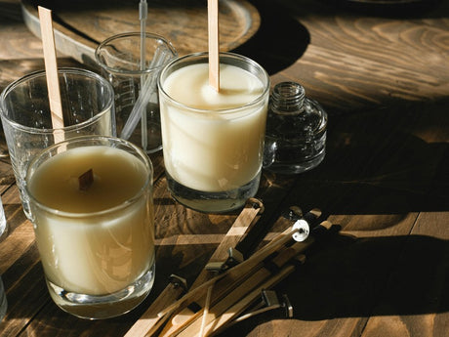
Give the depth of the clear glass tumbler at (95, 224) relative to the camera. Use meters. The clear glass tumbler at (95, 224) sits about 0.635 m away.
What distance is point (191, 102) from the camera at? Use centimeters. Estimated at 73.6 cm.
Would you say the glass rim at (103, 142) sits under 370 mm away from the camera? no
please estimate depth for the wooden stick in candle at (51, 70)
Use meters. Around 0.686 m.
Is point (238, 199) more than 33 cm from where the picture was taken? yes
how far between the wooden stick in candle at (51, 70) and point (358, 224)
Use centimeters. That's roughly 24.8 cm.
